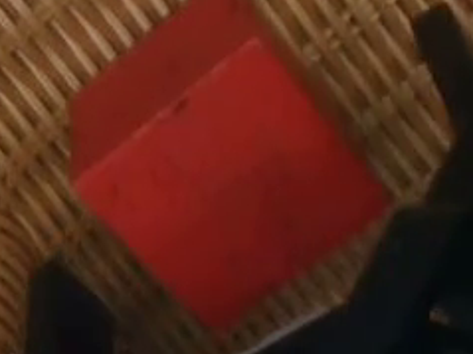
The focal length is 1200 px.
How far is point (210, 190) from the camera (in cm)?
24.8
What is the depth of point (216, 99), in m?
0.237
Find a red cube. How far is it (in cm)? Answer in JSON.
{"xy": [208, 161], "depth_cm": 24.4}
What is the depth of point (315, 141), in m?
0.241
